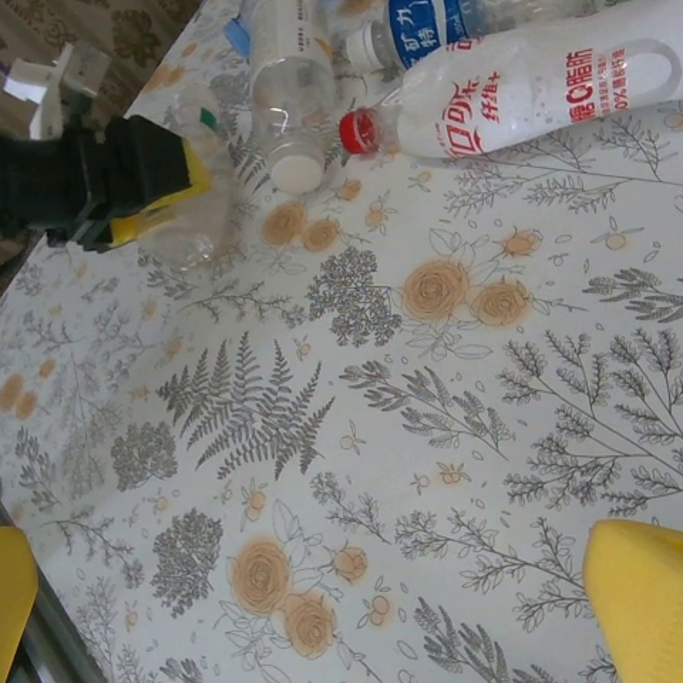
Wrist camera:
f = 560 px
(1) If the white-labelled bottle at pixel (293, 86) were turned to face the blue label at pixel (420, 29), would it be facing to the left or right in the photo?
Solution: right
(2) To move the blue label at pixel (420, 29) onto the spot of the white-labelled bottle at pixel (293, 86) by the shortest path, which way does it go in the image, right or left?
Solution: left
